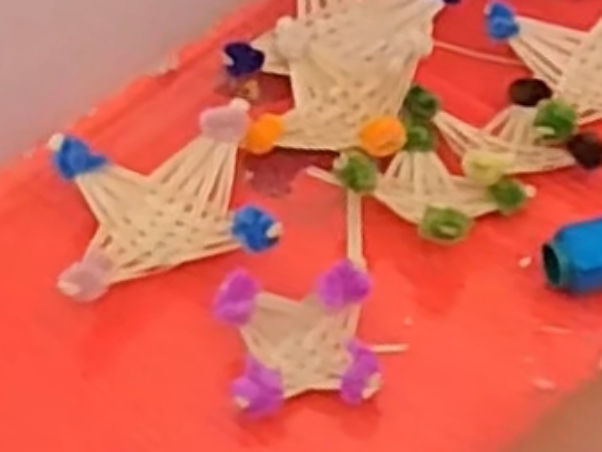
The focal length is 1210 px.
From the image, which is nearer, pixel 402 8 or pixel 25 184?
pixel 25 184

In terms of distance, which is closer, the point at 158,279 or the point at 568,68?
the point at 158,279

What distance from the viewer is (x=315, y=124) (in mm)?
545

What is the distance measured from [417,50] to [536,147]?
0.219 ft

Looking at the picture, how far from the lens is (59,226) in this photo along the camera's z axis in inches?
20.50

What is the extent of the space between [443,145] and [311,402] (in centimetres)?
13.5

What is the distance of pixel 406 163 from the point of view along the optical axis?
518 mm

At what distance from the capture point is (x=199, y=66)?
57.8 centimetres

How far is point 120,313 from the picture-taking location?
19.40 inches

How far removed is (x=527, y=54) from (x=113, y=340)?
0.762 ft

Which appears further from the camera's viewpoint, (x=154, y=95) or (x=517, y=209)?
(x=154, y=95)

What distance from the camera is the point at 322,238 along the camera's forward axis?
50.3 centimetres

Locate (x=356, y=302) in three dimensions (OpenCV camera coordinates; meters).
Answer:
(0.020, 0.028, 0.453)

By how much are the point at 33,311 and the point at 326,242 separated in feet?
0.406

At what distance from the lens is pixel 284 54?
55.4 cm

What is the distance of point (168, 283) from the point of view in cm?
49.6

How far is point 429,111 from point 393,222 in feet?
0.172

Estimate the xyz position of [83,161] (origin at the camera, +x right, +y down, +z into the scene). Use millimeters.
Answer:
(-91, -27, 502)

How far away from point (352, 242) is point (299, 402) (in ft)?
0.262

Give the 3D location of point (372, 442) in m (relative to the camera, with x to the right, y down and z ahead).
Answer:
(0.026, 0.079, 0.447)

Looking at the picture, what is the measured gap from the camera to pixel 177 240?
19.85 inches
